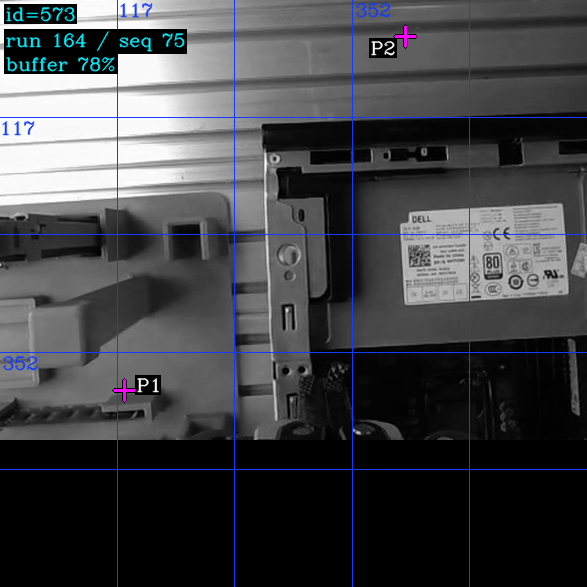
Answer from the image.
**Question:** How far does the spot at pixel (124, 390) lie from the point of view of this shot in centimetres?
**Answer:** 36.8 cm.

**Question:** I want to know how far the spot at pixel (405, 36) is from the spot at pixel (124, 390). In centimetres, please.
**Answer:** 35.2 cm.

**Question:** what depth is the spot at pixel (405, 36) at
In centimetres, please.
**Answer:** 37.9 cm.

